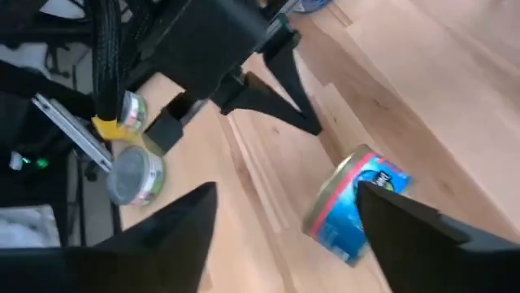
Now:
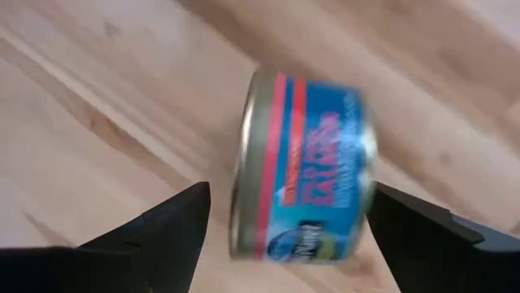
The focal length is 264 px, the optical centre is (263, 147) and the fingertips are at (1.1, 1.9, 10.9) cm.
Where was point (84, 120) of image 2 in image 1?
[237, 166]
